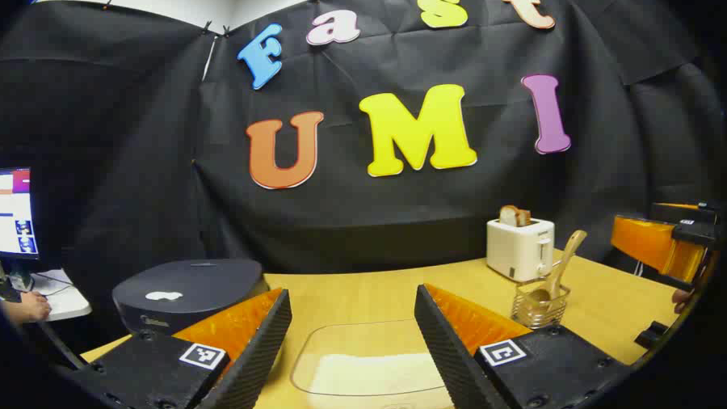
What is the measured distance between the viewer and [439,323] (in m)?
0.10

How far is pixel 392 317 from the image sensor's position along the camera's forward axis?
471 mm

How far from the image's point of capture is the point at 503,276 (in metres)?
0.56

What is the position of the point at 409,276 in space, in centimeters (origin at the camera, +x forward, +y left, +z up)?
(70.2, -13.0, -23.4)

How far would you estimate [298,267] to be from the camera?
2.757 feet

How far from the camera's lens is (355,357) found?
33.6 centimetres

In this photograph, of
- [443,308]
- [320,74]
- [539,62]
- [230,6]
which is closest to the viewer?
[443,308]

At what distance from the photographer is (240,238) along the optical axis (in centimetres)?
88.0

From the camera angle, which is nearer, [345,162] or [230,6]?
[345,162]

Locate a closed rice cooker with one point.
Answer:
(189, 293)

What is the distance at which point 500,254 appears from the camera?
57.4 cm

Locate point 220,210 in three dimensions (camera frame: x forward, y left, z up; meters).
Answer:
(0.870, 0.541, -0.037)

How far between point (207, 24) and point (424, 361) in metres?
1.59

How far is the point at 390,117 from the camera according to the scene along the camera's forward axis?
0.72 meters

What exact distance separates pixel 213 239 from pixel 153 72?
0.84 metres

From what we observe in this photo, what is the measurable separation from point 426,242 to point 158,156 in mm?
1014

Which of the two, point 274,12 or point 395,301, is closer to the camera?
point 395,301

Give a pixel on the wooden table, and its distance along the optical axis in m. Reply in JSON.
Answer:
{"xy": [359, 293], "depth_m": 0.625}

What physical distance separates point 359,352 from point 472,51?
0.92m
